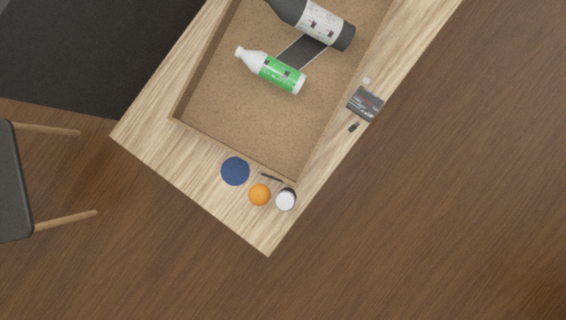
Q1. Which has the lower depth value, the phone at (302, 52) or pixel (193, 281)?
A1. phone at (302, 52)

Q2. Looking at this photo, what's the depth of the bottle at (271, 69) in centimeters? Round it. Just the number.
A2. 106

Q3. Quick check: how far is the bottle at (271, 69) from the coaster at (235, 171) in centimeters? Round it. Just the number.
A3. 30

